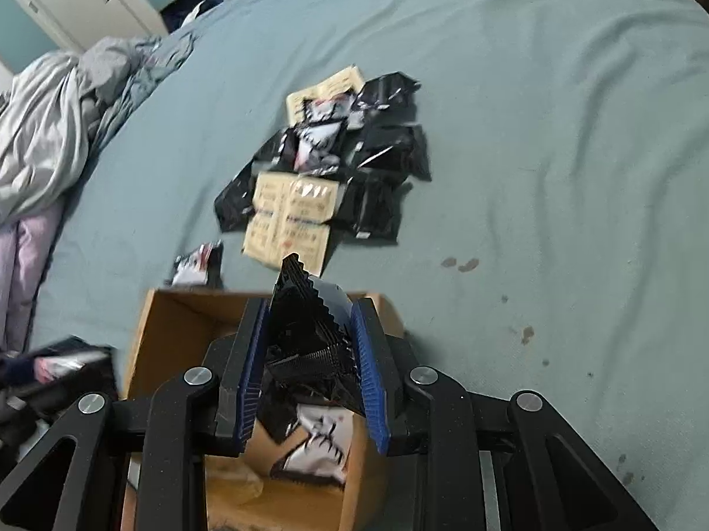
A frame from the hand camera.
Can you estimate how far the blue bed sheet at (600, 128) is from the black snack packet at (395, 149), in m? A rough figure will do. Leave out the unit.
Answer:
0.19
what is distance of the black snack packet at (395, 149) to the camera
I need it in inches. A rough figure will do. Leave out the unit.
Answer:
11
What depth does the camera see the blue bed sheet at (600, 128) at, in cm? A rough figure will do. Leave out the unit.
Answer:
22
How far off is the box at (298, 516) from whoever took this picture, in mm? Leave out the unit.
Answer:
144
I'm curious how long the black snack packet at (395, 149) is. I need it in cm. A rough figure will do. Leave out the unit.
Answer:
6
